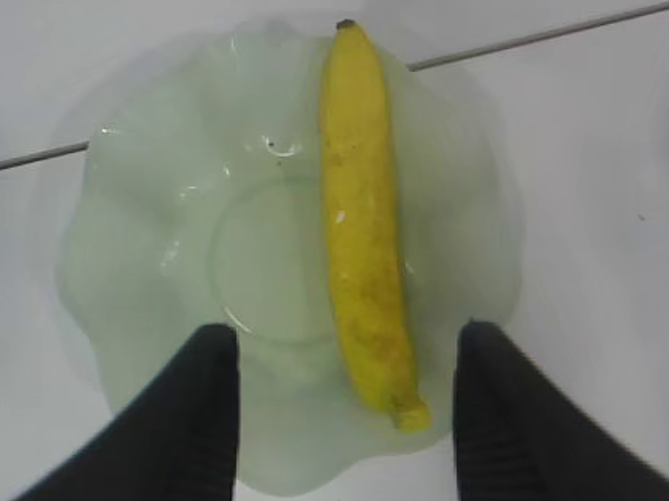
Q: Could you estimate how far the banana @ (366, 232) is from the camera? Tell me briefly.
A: Somewhere near 0.389m.
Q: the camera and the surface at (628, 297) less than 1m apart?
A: yep
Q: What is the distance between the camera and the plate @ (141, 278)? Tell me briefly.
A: Roughly 0.397m from the viewpoint.
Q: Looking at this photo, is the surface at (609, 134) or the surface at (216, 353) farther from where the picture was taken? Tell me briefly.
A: The surface at (609, 134) is the more distant one.
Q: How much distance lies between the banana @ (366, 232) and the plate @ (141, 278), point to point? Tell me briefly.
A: Estimated: 0.115m.
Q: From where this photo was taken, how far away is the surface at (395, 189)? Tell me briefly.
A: It's 0.405m away.
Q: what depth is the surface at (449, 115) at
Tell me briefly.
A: Estimated at 0.409m.
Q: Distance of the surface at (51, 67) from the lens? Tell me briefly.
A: 0.445m, roughly.
